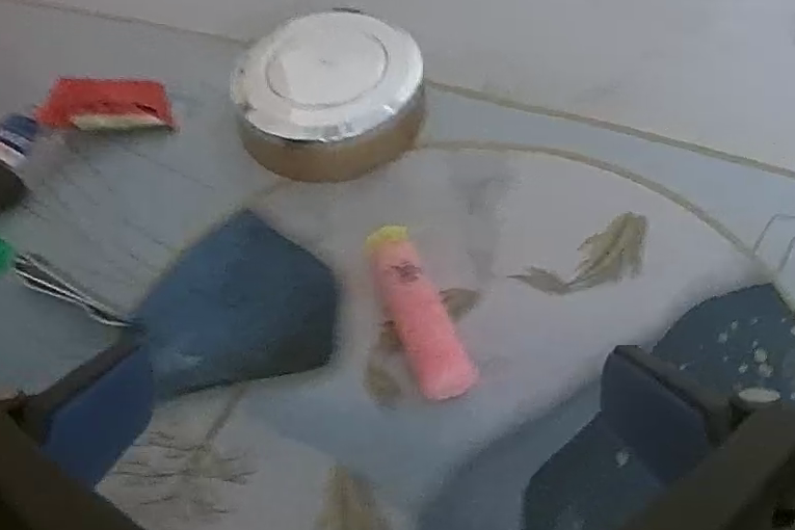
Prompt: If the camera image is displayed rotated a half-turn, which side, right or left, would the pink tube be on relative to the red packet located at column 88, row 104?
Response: left

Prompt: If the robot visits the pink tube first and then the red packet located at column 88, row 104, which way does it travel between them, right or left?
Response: left

